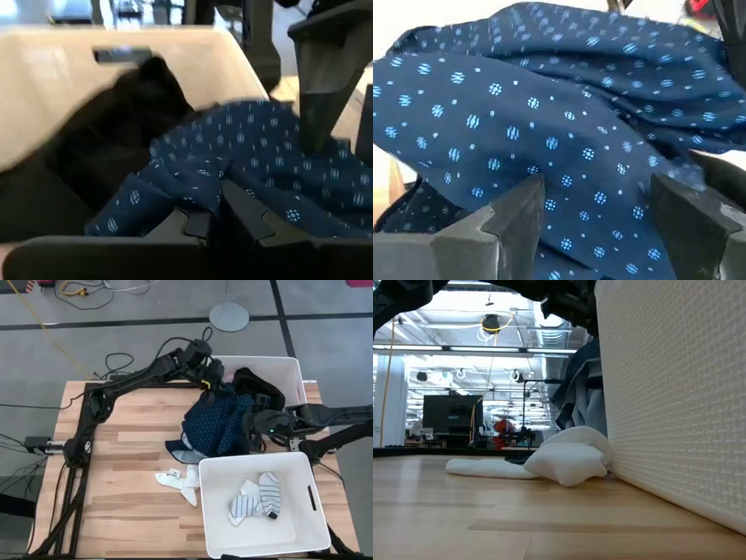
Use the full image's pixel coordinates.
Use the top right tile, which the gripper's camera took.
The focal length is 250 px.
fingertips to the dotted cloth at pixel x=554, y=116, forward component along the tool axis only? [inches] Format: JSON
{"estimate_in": 0.4}
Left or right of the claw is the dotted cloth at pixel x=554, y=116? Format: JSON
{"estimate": "left"}
